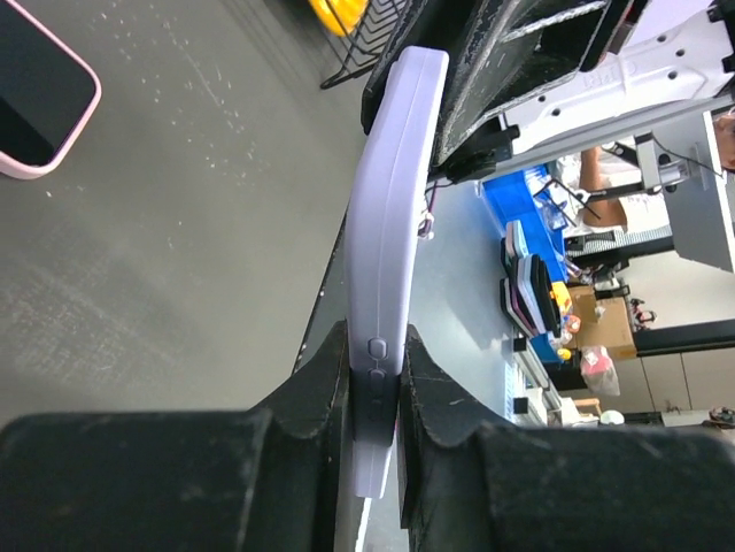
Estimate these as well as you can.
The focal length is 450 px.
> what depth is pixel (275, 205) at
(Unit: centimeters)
Approximately 36.1 cm
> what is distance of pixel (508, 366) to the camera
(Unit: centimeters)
Approximately 80.8 cm
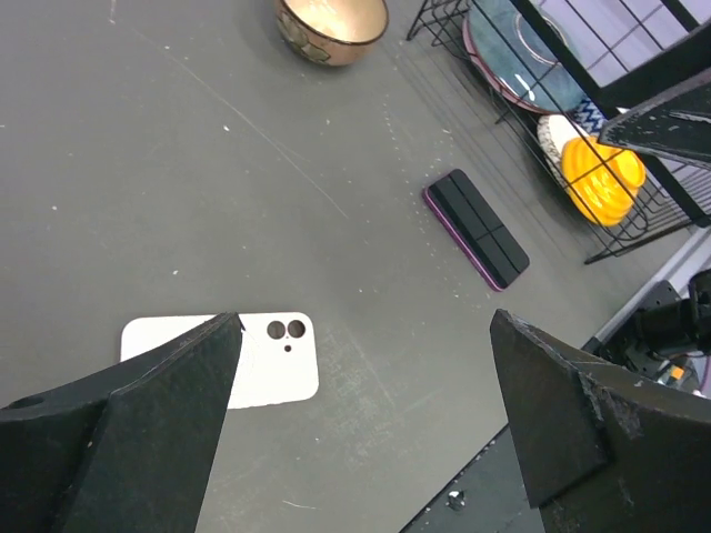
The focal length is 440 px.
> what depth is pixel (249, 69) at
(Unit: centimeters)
Approximately 47.0 cm
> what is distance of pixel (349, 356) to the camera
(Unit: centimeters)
Approximately 39.9 cm
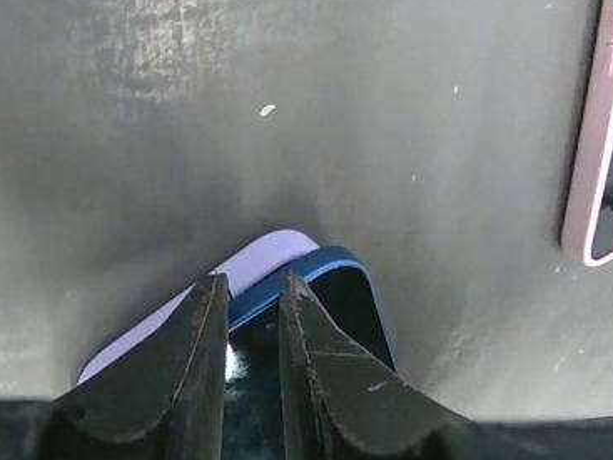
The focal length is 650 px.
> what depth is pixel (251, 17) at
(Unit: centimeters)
Approximately 14.0 cm
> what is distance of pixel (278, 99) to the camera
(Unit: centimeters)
Approximately 15.5 cm
